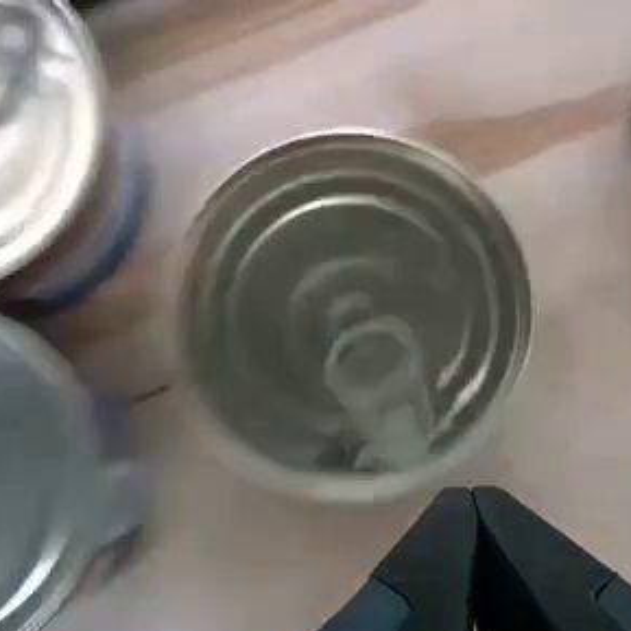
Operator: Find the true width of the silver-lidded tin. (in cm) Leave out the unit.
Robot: 7.7
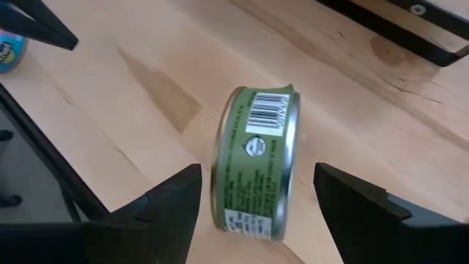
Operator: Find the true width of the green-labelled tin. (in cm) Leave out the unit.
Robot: 3.5
